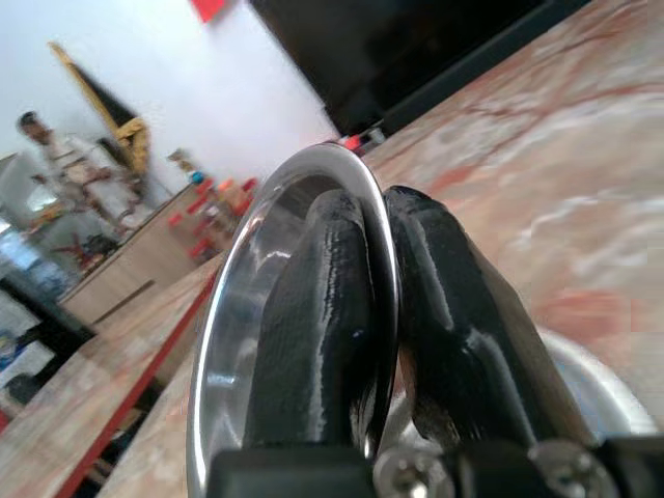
the surface at (x=618, y=247) vs the surface at (x=279, y=253) closest: the surface at (x=279, y=253)
the surface at (x=503, y=185) distance from lens: 39 cm
the surface at (x=234, y=273) distance from lens: 18 cm
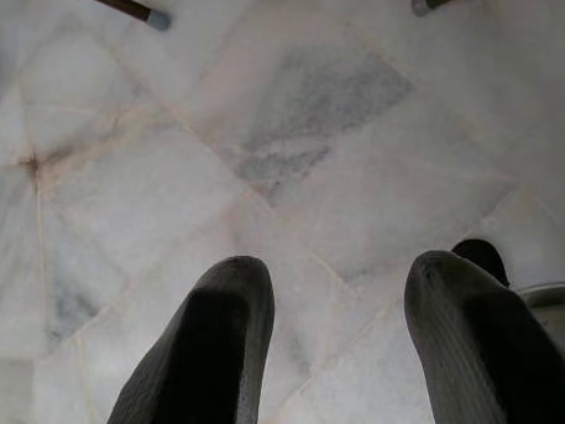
the surface at (x=62, y=77) vs the surface at (x=257, y=247) closest: the surface at (x=257, y=247)
the surface at (x=93, y=101) distance from lens: 82 cm
the surface at (x=33, y=423) distance from lens: 82 cm
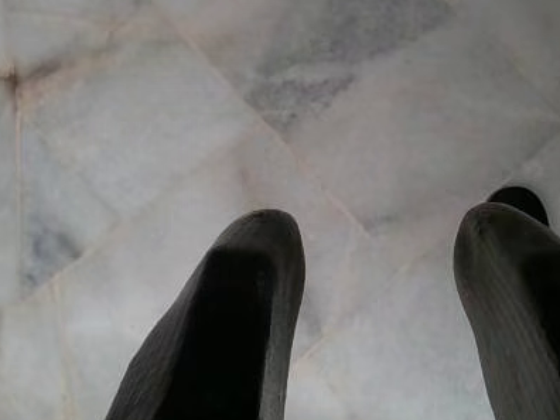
the surface at (x=340, y=221) distance from lens: 68 cm
the surface at (x=33, y=266) distance from lens: 83 cm
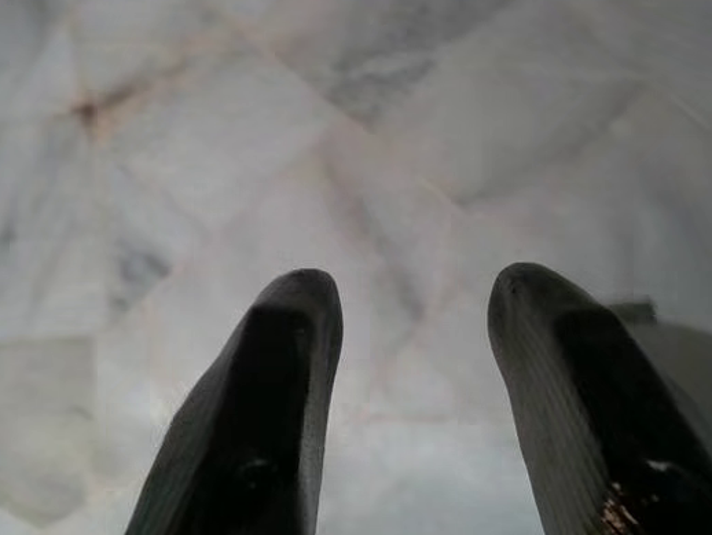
the surface at (x=529, y=307) distance from lens: 8 cm
the surface at (x=164, y=319) distance from lens: 76 cm
